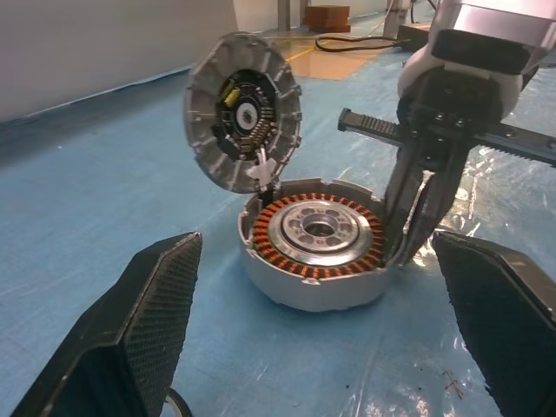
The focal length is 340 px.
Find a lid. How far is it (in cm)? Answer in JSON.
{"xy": [241, 93], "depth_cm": 18.4}
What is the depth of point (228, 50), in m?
0.17
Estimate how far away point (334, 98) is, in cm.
49.9
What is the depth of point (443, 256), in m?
0.10
